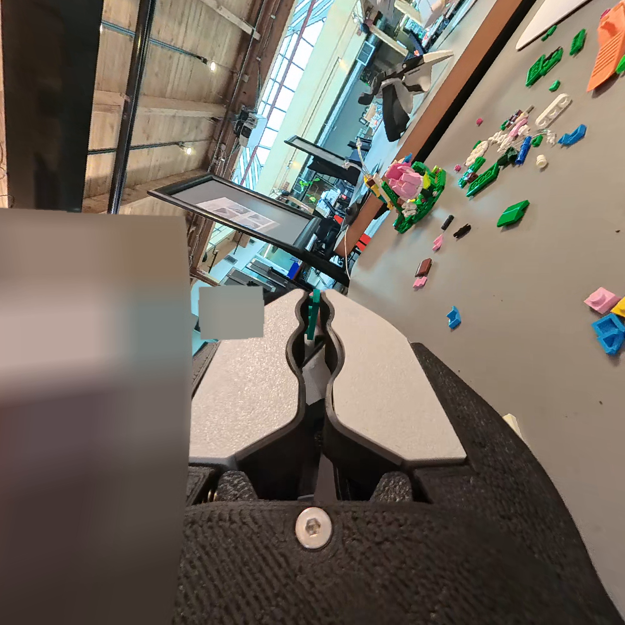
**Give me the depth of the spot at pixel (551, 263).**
approx. 0.159 m

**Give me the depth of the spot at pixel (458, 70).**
approx. 0.495 m

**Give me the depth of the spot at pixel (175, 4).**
approx. 3.554 m

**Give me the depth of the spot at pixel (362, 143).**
approx. 4.554 m

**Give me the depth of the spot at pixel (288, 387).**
approx. 0.079 m

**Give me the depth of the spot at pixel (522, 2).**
approx. 0.458 m

